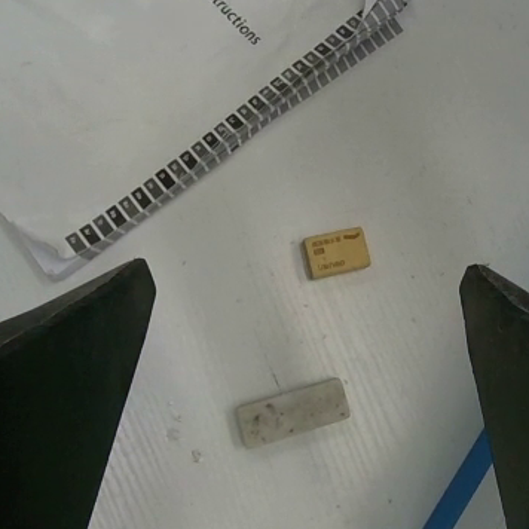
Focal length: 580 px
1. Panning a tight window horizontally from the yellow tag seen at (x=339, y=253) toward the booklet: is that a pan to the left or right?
Left
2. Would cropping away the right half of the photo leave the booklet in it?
Yes
